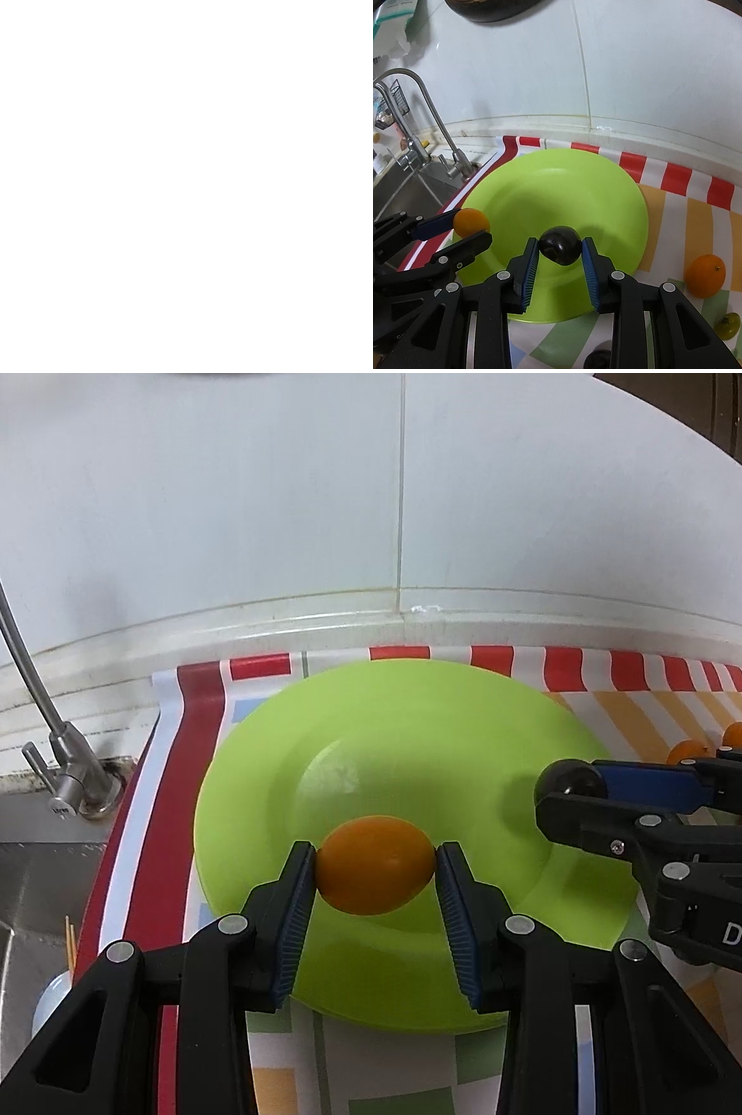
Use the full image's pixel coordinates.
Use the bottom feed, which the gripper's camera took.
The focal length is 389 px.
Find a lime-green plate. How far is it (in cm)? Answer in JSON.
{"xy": [443, 716], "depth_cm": 23.2}
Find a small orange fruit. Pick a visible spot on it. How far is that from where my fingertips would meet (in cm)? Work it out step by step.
Where the fingertips would meet: at (374, 854), depth ≈ 13.1 cm
Small orange fruit: at (374, 864), depth ≈ 10.7 cm
Forward = object depth − fingertip depth = 10.7 − 13.1 = -2.4 cm
Right of the fingertips ≈ 0.0 cm
Down from the fingertips ≈ -0.3 cm
Distance = √(forward² + right² + down²) = √((-2.4)² + 0.0² + (-0.3)²) = 2.4 cm
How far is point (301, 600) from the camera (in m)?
0.245
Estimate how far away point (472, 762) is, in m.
0.210
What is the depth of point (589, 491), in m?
0.203
